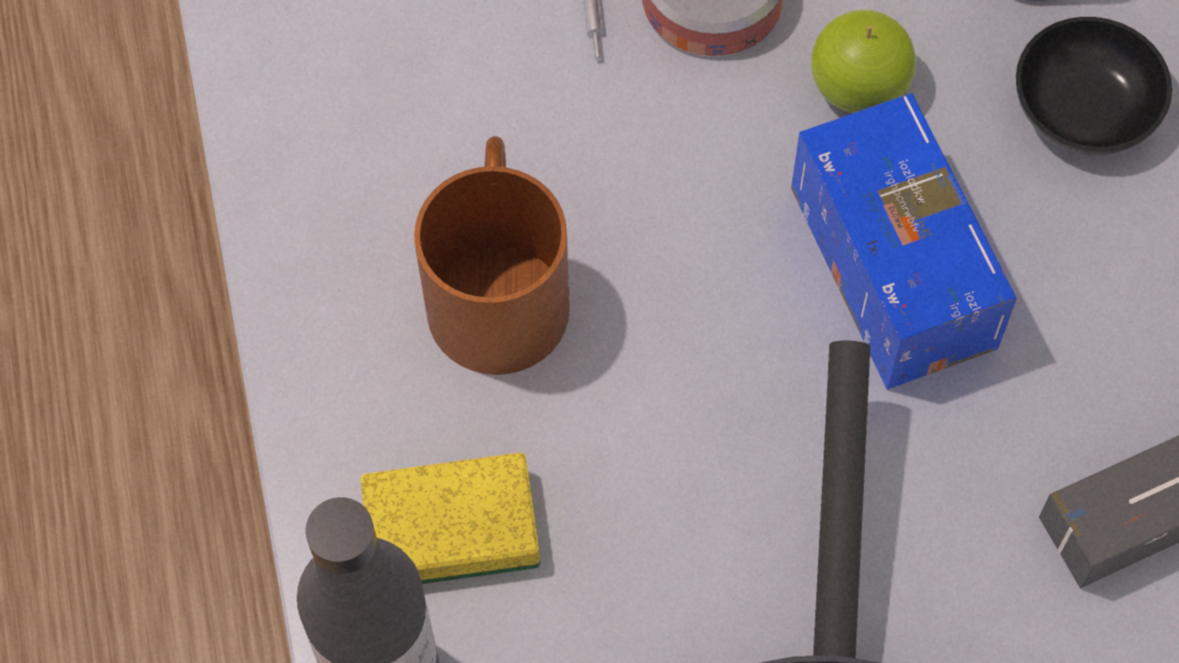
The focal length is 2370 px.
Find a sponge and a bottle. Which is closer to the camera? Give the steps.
Sponge: pixel (457, 516), depth ≈ 126.1 cm
Bottle: pixel (361, 592), depth ≈ 107.8 cm
Comparison: 107.8 < 126.1
Answer: bottle
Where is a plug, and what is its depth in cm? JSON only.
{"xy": [593, 24], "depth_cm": 140.7}
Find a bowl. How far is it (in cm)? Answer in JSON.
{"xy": [1093, 85], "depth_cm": 139.4}
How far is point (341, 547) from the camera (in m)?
1.039
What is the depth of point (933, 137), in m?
1.307
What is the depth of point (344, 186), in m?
1.374
